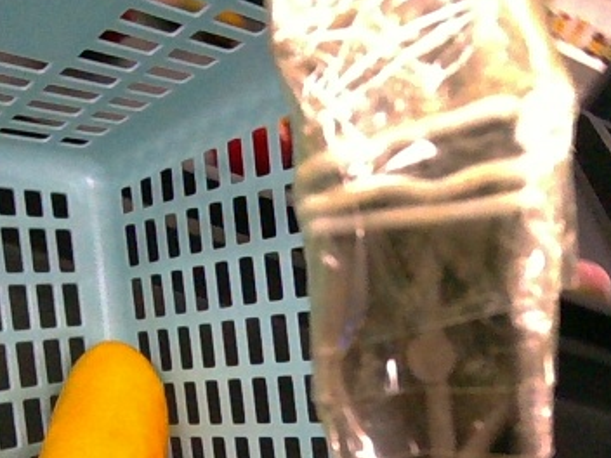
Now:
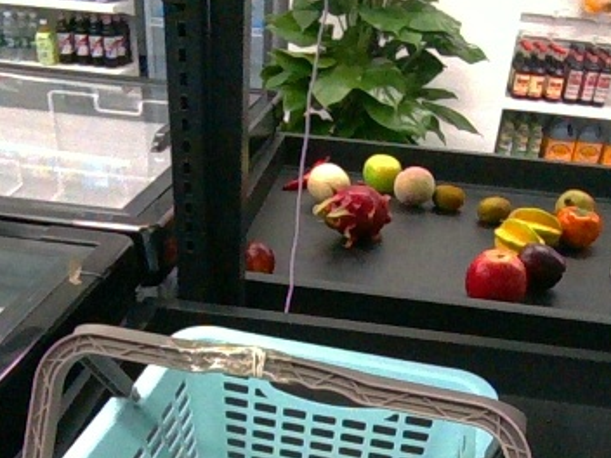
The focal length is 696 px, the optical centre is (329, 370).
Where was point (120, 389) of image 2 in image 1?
out of view
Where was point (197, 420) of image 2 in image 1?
out of view
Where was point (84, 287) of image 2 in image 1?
out of view
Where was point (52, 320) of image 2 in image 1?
out of view
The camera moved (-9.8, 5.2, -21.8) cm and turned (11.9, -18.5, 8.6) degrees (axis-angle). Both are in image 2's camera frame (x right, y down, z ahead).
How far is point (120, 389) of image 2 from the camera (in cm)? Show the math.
Match in image 1: out of view, so can't triangulate
Estimated depth ≈ 50.0 cm
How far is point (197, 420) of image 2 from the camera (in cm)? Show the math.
Match in image 1: out of view, so can't triangulate
Estimated depth ≈ 64.9 cm
